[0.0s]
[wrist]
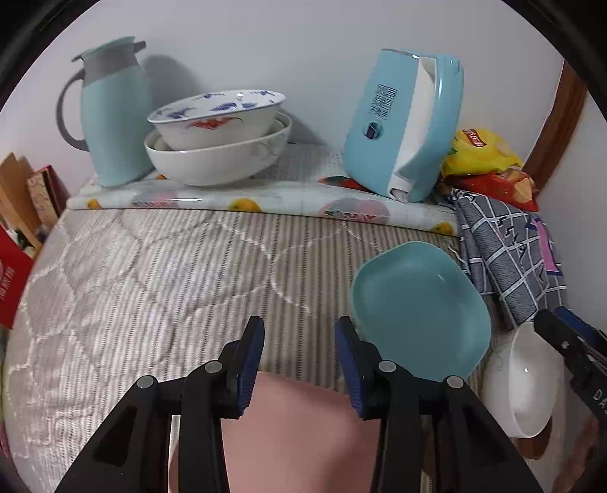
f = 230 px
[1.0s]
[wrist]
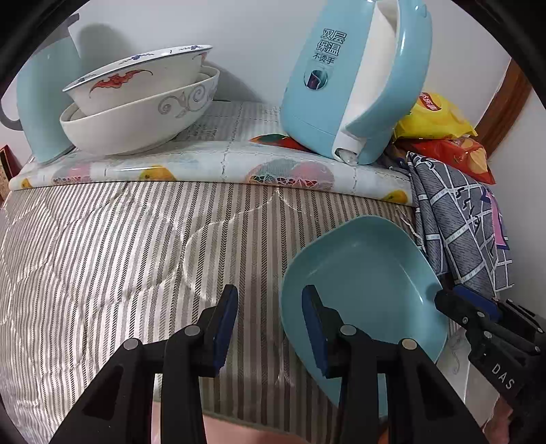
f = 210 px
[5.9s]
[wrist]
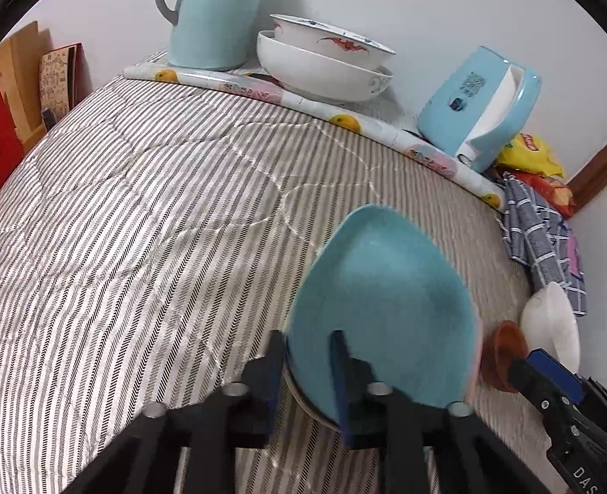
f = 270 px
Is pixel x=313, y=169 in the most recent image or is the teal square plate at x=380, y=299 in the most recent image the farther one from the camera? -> pixel x=313, y=169 in the most recent image
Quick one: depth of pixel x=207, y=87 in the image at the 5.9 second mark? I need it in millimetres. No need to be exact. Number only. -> 284
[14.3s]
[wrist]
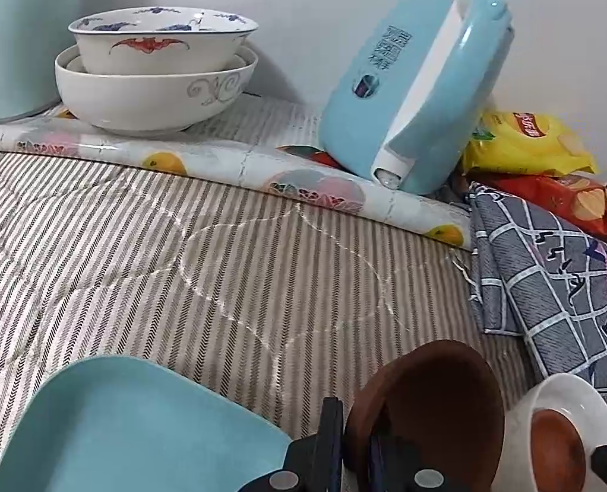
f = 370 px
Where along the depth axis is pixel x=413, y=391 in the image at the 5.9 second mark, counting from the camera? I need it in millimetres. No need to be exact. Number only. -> 129
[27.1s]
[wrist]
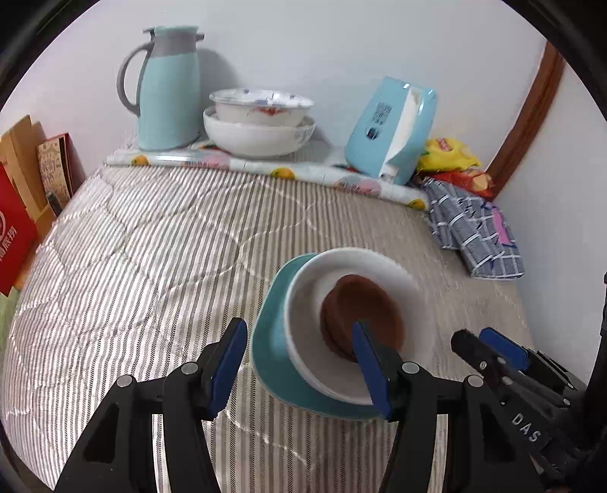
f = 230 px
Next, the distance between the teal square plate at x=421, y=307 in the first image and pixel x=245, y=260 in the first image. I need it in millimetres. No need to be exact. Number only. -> 181
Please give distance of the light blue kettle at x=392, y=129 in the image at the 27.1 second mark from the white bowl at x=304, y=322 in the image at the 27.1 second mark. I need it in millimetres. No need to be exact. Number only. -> 347
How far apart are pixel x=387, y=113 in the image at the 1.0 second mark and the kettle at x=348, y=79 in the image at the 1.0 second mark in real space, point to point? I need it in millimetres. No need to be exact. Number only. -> 56
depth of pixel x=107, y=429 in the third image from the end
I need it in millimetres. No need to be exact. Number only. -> 99
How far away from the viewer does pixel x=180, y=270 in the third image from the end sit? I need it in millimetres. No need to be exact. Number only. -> 167
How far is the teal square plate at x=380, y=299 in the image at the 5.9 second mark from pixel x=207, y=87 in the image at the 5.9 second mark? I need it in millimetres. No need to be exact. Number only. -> 322
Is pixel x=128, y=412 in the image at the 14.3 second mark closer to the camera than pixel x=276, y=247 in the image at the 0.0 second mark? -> Yes.
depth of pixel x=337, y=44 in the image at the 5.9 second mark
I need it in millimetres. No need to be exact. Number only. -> 236
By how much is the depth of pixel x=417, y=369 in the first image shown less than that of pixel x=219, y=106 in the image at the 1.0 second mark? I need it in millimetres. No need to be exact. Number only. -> 89
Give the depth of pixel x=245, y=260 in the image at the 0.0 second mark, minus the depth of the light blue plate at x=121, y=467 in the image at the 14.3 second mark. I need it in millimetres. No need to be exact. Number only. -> 94
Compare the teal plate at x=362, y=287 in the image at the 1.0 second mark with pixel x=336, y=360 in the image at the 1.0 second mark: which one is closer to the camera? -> pixel x=336, y=360 in the image at the 1.0 second mark
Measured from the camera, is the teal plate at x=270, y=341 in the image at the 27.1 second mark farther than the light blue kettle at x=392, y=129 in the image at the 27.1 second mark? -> No.
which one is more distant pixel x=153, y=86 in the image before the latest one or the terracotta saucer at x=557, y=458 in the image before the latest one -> pixel x=153, y=86 in the image before the latest one
